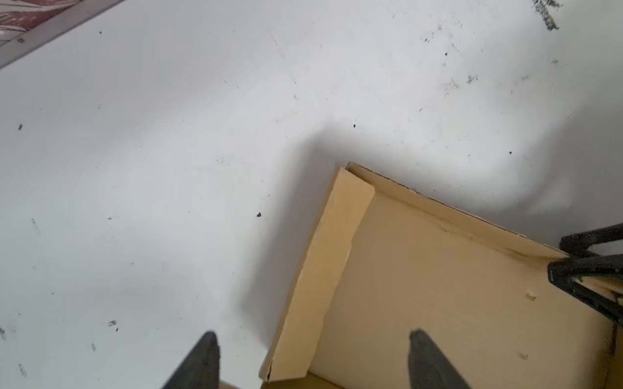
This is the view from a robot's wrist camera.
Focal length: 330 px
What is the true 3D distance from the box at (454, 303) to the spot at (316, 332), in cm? 12.2cm
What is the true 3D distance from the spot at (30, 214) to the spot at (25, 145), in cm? 6.2cm
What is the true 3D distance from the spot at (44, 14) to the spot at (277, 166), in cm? 29.7cm
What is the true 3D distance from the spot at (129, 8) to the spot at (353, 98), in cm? 24.2cm
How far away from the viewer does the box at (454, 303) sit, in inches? 11.8in
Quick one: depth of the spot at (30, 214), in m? 0.311m
